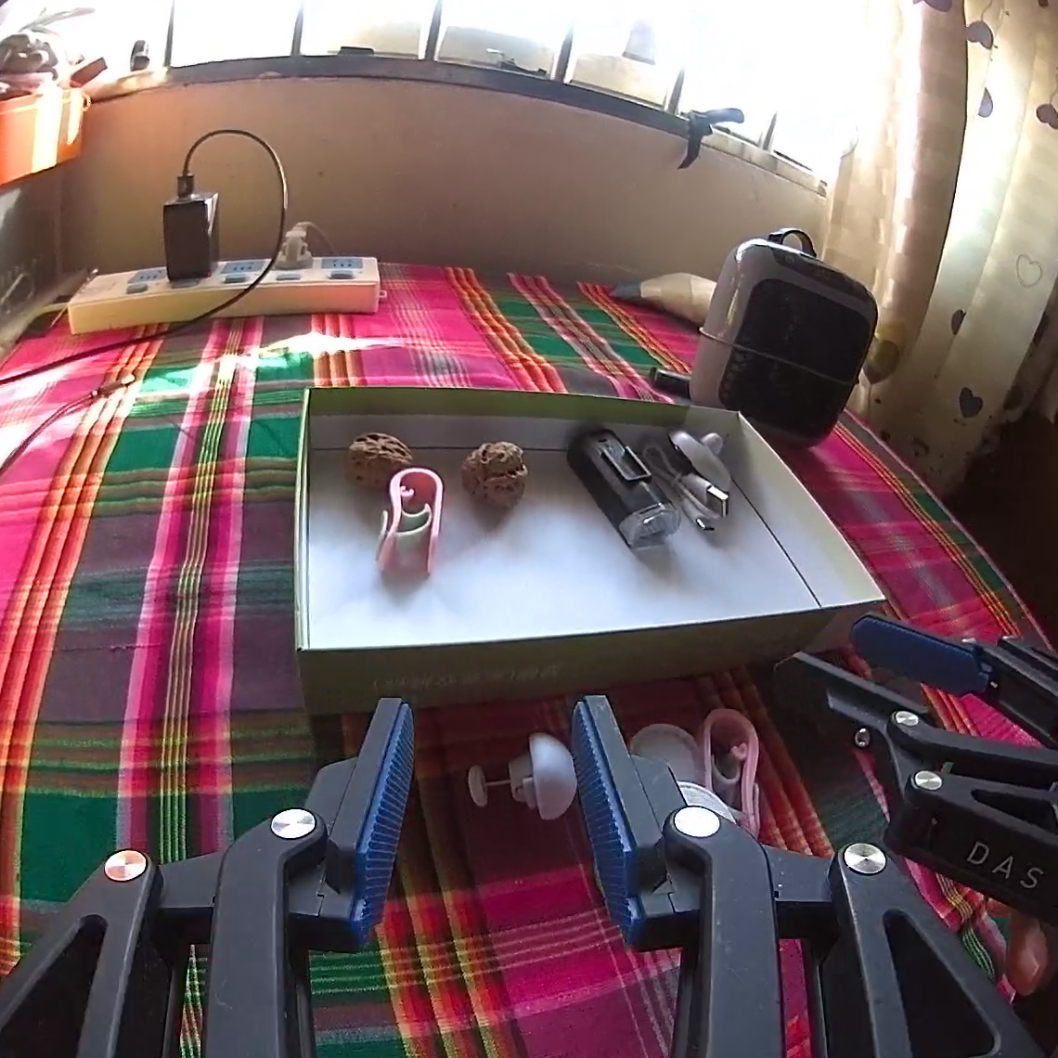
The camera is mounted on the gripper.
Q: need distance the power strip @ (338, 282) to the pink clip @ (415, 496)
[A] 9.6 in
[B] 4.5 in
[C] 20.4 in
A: A
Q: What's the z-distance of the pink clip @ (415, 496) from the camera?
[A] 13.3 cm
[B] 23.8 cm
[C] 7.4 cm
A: B
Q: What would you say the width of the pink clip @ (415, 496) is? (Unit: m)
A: 0.023 m.
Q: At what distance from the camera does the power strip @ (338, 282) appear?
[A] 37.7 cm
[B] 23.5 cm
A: A
